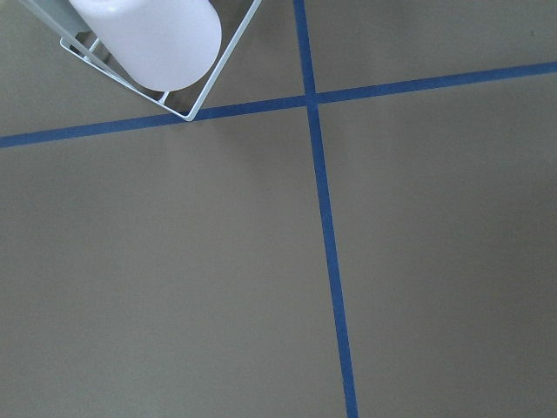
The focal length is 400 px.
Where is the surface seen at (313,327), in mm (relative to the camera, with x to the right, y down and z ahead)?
(32, 106, 368)

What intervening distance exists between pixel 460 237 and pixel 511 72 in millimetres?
156

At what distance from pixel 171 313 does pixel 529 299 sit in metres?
0.325

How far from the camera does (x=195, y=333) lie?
1.213ft

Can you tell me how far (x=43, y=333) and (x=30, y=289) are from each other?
0.137ft

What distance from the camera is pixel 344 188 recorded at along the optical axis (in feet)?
1.206

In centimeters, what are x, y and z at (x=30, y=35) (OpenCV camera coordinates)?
(-23.0, -16.3, 37.2)

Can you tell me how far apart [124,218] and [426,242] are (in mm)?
275

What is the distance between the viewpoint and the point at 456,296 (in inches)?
14.40

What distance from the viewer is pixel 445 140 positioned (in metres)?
0.366

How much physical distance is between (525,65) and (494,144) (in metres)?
0.077

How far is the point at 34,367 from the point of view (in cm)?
37.2

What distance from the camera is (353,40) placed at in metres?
0.367

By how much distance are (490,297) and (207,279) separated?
25.7 centimetres

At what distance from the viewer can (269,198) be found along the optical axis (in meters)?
0.369

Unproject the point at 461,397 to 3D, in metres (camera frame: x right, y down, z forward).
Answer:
(0.166, 0.169, 0.366)

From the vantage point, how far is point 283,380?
1.209 ft

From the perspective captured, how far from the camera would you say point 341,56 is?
36.7 cm
